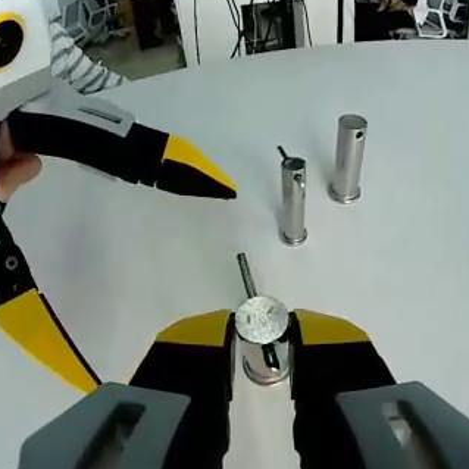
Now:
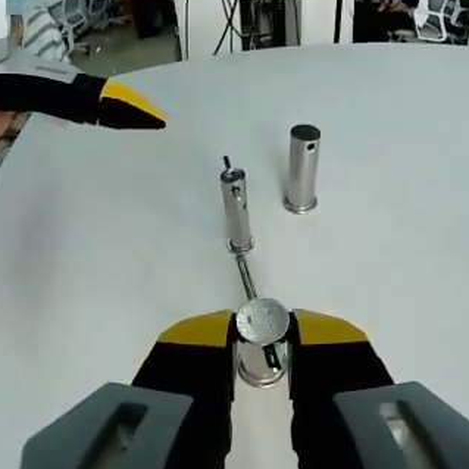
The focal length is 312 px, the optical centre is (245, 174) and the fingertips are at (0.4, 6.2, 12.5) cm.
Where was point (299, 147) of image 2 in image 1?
[347, 136]
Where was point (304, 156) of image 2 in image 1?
[352, 145]
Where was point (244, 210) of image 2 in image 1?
[302, 199]
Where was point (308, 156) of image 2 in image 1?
[355, 145]
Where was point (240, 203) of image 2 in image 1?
[301, 191]
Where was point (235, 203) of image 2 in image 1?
[296, 191]
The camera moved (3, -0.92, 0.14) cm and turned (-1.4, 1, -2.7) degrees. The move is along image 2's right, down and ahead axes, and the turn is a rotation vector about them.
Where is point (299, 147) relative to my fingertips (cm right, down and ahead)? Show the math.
In image 1: (347, 136)
Lens distortion: too large to triangulate
Depth by eye ≈ 19.4 cm
Right of the camera = (x - centre x) · depth / focal length = (299 - 245) · 19.4 / 312 = 3.4 cm
Down from the camera = (y - centre y) · depth / focal length = (147 - 174) · 19.4 / 312 = -1.7 cm
Offset = (right, down, depth) - fingertips = (3.4, -1.7, 19.4) - (0.4, 6.2, 12.5) = (3.0, -7.9, 6.9) cm
Between the fingers? no
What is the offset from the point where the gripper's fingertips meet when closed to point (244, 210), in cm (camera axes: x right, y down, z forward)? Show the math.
In image 1: (302, 199)
Lens distortion: small
Without the rotation = (302, 199) rotated by (1.4, -1, 2.7) degrees = (295, 194)
Disparity in x = 295 - 244 = 51 px
Pixels from centre = 295 - 245 = 50 px
Depth = (focal length · move right - pixels from centre · move ahead) / disparity = (312 · 3 - 50 · 0.14) / 51 = (936 - 7) / 51 = 929 / 51 = 18.2 cm
Right of the camera = (x - centre x) · depth / focal length = (244 - 245) · 18.2 / 312 = -0.1 cm
Down from the camera = (y - centre y) · depth / focal length = (210 - 174) · 18.2 / 312 = 2.1 cm
Offset = (right, down, depth) - fingertips = (-0.1, 2.1, 18.2) - (0.4, 6.2, 12.5) = (-0.5, -4.1, 5.7) cm
Between the fingers? no
